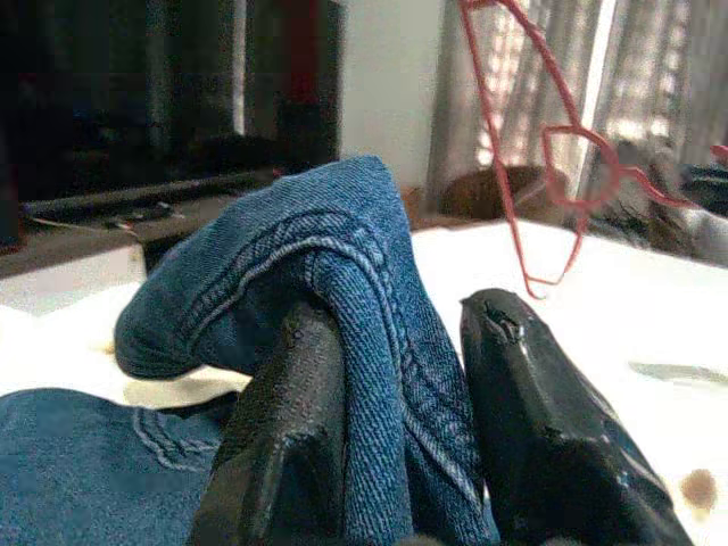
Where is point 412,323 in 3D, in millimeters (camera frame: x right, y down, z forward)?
(8, 10, 88)

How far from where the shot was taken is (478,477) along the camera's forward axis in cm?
7.5

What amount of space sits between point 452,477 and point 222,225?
0.245ft

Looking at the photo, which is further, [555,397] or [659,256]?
[659,256]

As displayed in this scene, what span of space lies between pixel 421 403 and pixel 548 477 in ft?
0.08

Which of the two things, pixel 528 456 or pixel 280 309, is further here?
pixel 280 309

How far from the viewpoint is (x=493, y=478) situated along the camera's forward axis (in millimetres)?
69

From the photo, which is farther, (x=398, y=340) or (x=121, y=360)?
(x=121, y=360)

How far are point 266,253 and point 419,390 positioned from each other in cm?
4.0

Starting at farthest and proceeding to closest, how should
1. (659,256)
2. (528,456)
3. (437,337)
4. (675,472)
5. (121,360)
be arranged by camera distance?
(659,256) → (675,472) → (121,360) → (437,337) → (528,456)

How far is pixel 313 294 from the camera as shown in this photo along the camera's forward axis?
8.3 centimetres

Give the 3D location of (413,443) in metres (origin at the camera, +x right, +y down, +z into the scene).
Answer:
(0.008, 0.030, 0.080)

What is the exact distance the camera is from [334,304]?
7.8cm

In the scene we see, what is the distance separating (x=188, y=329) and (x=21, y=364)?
29.5 cm

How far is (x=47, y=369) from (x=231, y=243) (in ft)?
1.02

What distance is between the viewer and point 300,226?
88mm

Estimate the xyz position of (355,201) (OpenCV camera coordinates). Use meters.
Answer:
(-0.003, -0.014, 0.093)

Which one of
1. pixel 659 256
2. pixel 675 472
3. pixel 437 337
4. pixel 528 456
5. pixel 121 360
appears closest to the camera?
pixel 528 456

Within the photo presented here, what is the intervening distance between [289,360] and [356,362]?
0.01 meters

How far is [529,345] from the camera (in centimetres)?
7.1

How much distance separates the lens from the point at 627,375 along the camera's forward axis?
38.3 cm

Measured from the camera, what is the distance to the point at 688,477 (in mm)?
260

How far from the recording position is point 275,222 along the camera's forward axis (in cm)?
9.3
